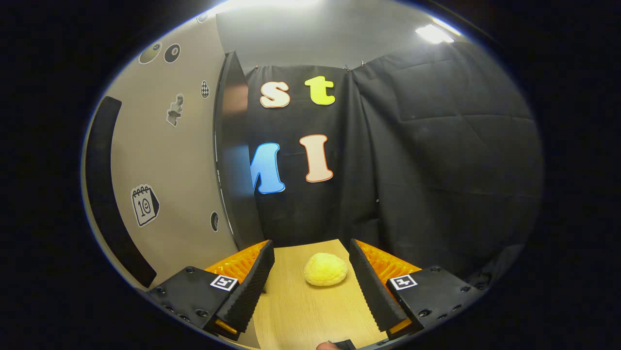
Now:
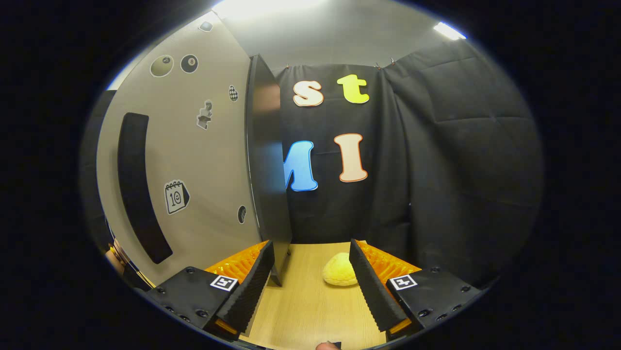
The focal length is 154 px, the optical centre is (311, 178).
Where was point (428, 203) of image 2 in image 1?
[396, 199]
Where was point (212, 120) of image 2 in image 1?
[182, 116]
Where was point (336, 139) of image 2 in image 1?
[302, 140]
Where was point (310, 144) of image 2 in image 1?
[276, 145]
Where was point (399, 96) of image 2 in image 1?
[365, 97]
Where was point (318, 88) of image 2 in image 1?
[285, 89]
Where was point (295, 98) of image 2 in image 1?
[262, 99]
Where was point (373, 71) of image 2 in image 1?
[341, 73]
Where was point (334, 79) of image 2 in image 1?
[301, 81]
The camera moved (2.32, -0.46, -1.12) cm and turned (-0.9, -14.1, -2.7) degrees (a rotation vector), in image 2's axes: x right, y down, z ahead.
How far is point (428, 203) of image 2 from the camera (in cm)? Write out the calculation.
Match in image 1: (396, 199)
Lens distortion: too large to triangulate
Depth ≈ 63.7 cm
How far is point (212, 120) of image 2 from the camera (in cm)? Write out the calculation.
Match in image 1: (182, 116)
Lens distortion: too large to triangulate
Depth ≈ 21.6 cm
